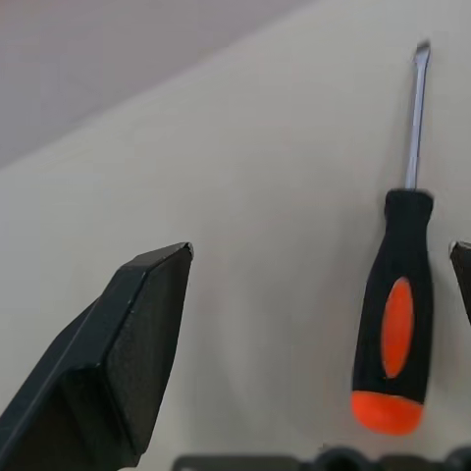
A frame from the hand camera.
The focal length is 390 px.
I'd like to know the width of the handle at pixel (394,313).
Answer:
The handle at pixel (394,313) has a width of 22 millimeters.
Whats the length of the handle at pixel (394,313)
Answer:
The overall length of the handle at pixel (394,313) works out to 83 millimeters.
